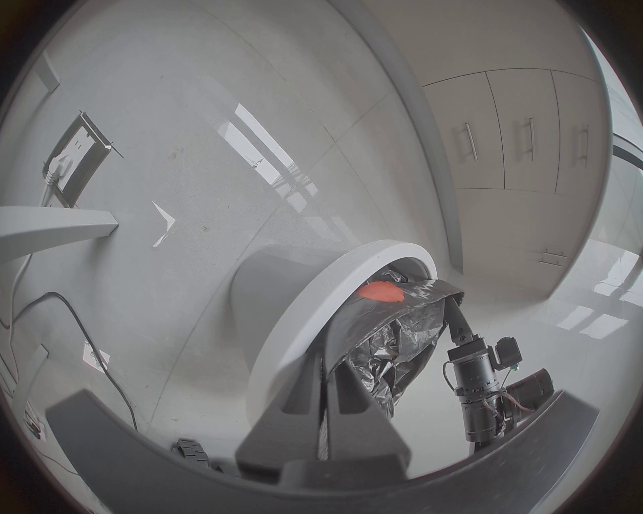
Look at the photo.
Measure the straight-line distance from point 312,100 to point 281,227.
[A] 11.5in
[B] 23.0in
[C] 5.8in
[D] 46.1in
A
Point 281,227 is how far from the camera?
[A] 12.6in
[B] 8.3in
A
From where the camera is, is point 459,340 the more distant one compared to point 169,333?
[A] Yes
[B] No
B
